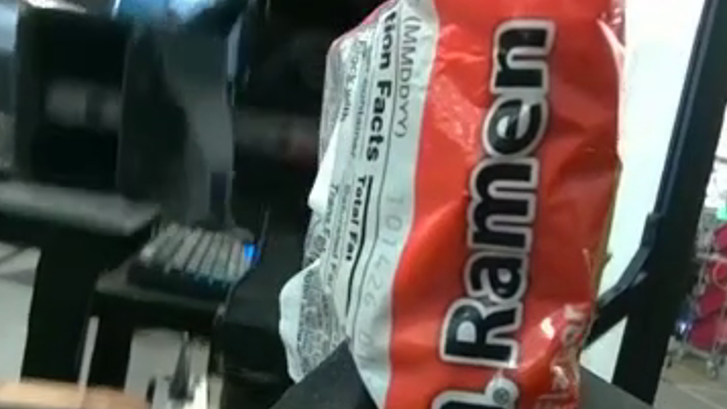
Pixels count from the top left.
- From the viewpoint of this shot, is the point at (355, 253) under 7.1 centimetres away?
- Nope
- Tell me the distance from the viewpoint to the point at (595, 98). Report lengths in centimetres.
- Approximately 7.9 centimetres.
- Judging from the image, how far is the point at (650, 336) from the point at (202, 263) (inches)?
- Looks like 25.7 inches.
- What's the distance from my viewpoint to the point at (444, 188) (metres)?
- Its depth is about 0.083 metres.
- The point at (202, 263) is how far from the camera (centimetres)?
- I'd say 100.7 centimetres.
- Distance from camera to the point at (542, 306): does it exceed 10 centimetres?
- Nope
